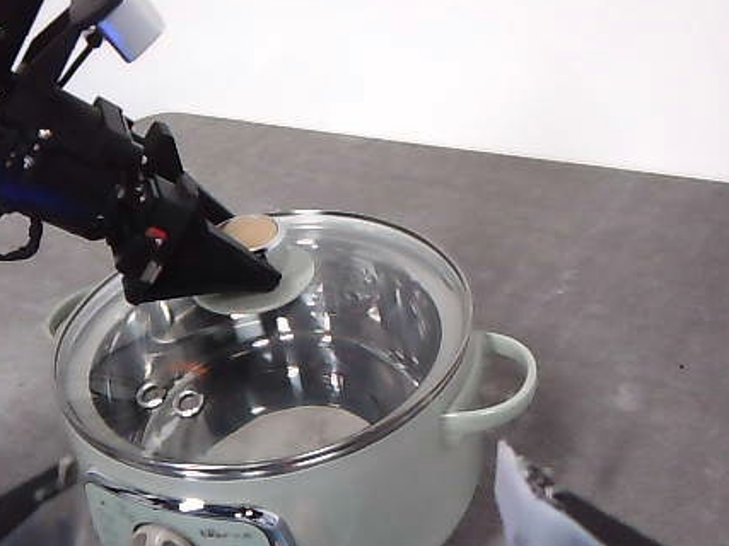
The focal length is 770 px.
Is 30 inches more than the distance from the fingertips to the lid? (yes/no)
Yes.

